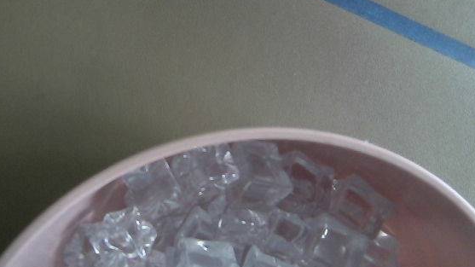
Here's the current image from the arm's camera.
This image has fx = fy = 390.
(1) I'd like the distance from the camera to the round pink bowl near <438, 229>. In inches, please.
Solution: 6.0
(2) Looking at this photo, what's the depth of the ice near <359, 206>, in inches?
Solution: 6.8
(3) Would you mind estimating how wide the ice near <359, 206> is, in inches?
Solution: 1.1
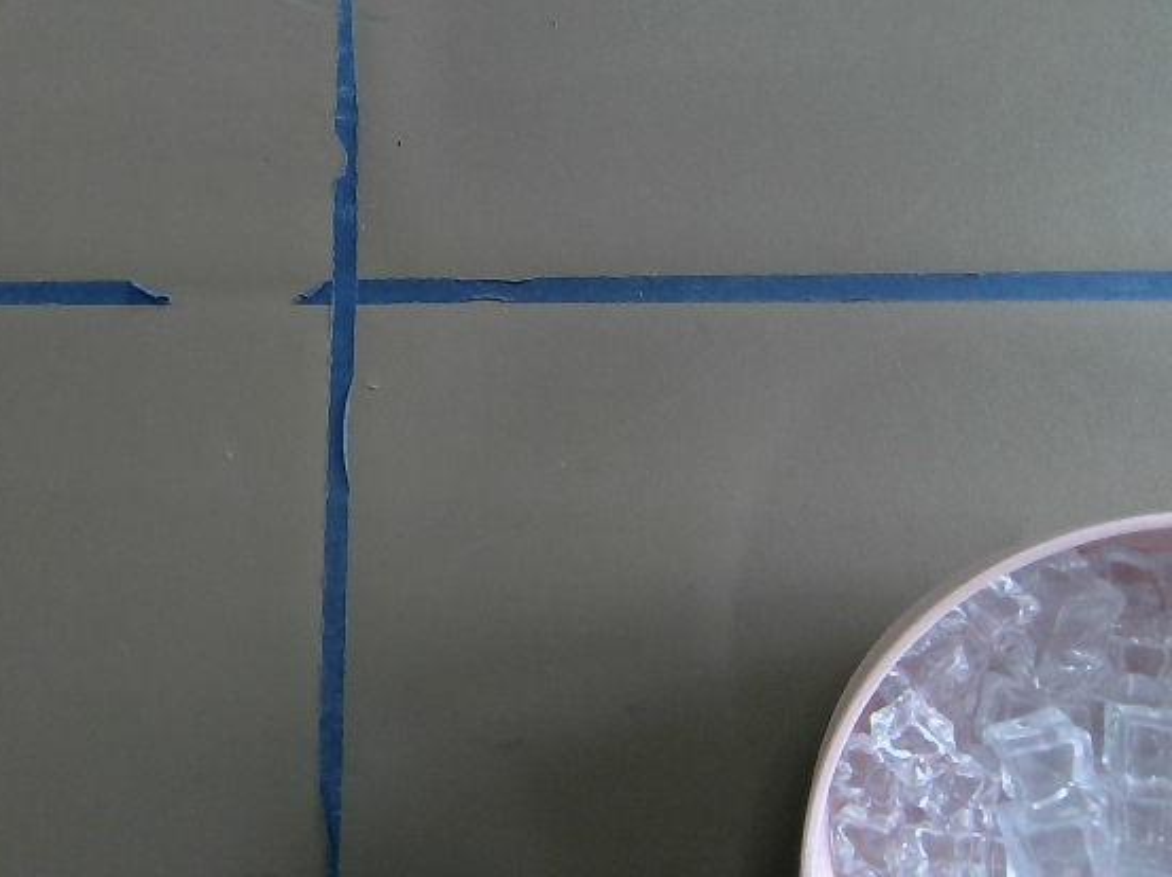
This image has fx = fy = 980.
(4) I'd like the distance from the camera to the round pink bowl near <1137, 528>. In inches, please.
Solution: 9.7
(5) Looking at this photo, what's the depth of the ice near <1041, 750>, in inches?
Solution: 11.3
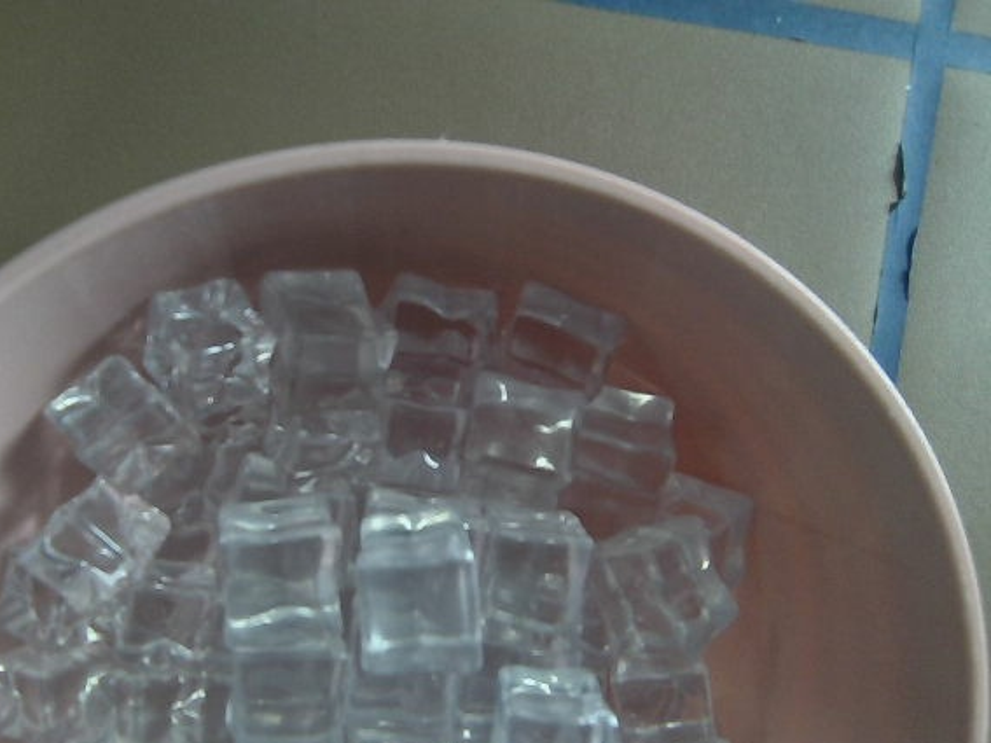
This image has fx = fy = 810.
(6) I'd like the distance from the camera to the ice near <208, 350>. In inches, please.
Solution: 6.1
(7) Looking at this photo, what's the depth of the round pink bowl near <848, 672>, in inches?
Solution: 6.6
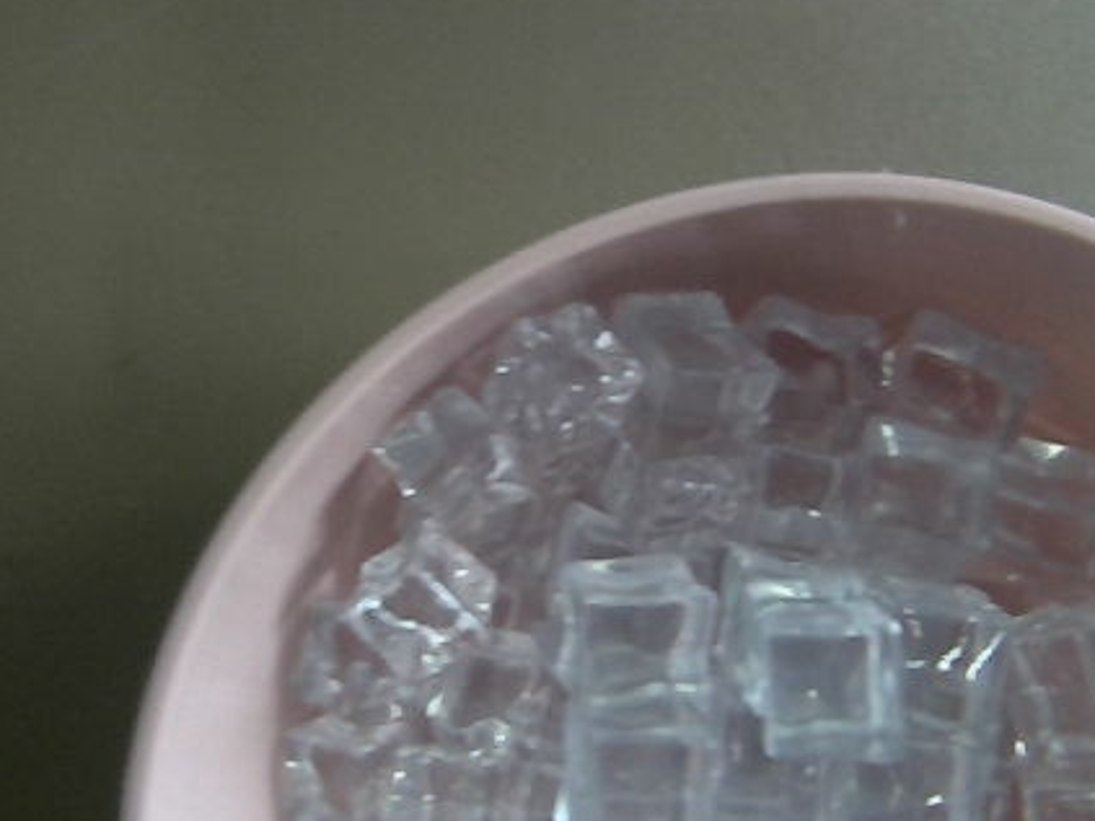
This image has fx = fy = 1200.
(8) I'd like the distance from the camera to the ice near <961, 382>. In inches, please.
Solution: 8.3
